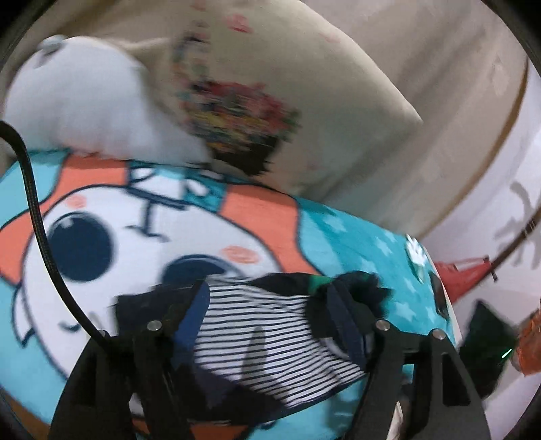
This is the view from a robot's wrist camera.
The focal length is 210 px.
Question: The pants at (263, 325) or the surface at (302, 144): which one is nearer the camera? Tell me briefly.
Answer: Closer: the pants at (263, 325)

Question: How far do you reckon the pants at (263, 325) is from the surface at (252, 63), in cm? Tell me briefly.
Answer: approx 26.9 centimetres

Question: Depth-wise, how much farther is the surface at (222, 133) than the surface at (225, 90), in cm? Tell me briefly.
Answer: 5.3 centimetres.

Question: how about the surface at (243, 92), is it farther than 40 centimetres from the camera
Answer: nope

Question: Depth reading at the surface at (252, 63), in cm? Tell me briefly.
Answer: 16.7 centimetres from the camera.

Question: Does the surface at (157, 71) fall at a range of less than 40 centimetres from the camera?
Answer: yep

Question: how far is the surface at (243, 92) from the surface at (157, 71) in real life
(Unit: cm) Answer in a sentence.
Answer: I'd say 14.0 centimetres.

